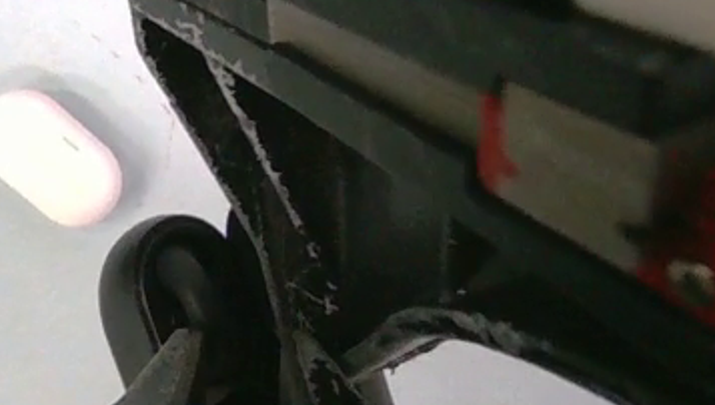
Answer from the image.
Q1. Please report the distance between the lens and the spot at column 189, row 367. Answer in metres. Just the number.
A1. 0.117

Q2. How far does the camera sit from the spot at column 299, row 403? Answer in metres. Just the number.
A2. 0.109

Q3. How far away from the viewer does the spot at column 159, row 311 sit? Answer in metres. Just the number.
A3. 0.151

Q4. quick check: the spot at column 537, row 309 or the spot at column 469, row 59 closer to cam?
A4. spot at column 469, row 59

